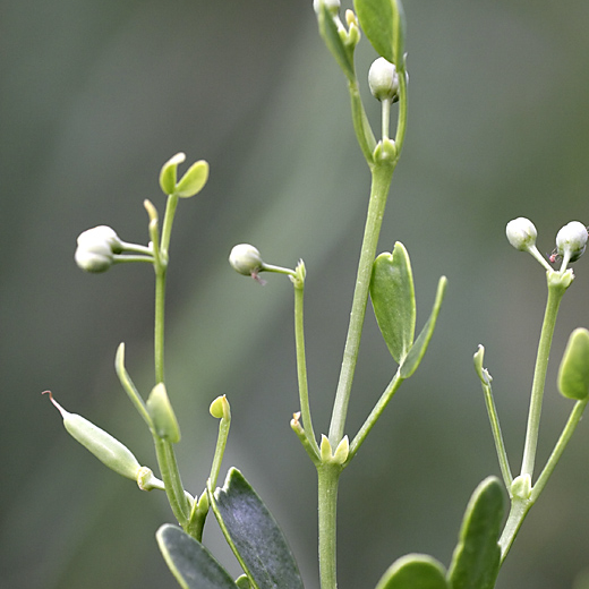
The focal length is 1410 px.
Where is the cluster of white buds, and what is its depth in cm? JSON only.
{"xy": [563, 242], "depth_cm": 23.1}
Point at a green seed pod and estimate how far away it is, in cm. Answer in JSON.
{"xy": [100, 443], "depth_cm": 22.2}
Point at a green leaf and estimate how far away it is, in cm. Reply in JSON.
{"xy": [474, 571], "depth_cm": 20.0}
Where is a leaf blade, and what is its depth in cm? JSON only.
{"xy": [265, 560], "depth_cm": 22.3}
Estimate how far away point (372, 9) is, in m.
0.209
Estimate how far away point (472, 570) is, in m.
0.200
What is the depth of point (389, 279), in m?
0.223
